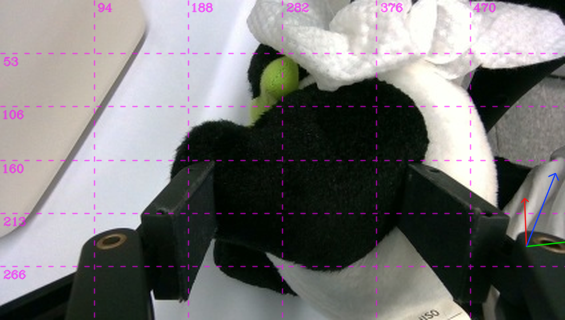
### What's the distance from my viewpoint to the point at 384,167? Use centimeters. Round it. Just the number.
11

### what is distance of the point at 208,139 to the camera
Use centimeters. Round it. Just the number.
10

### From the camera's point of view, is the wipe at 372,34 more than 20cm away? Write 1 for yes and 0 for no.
0

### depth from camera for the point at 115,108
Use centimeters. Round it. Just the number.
26

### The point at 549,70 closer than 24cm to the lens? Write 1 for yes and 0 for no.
0

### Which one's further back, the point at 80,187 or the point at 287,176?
point at 80,187

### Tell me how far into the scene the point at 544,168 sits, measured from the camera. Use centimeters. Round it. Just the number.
32

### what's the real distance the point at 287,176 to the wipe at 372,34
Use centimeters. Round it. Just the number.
6

